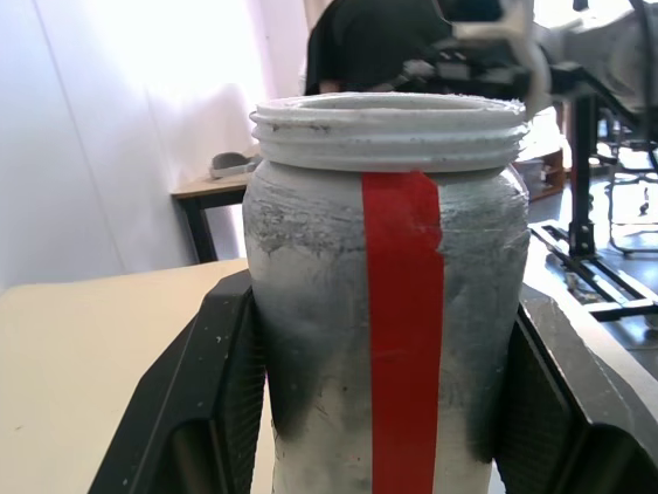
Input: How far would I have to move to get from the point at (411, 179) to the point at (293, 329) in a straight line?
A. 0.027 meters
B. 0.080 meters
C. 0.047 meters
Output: A. 0.027 meters
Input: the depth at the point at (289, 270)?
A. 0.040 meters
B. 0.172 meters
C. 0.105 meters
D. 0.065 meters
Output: D. 0.065 meters
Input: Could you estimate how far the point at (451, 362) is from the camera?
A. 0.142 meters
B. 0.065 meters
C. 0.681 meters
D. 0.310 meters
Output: B. 0.065 meters
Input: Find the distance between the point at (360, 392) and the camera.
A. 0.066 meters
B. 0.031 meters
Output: A. 0.066 meters
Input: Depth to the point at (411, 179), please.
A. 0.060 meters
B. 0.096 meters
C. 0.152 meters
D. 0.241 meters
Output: A. 0.060 meters
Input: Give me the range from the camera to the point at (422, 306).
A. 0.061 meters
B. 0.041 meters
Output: A. 0.061 meters
